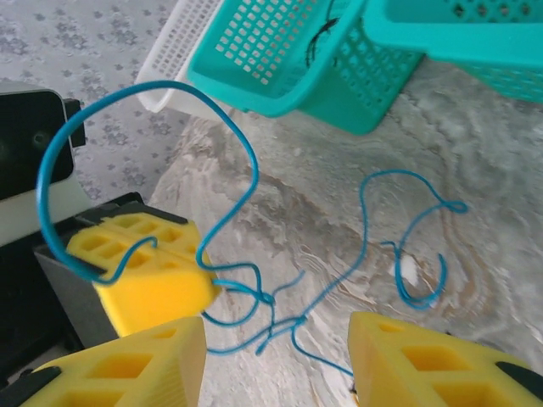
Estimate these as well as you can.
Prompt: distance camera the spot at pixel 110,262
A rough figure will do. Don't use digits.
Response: twelve centimetres

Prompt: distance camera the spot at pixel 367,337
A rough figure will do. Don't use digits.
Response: eight centimetres

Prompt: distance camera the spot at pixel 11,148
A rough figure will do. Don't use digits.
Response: thirteen centimetres

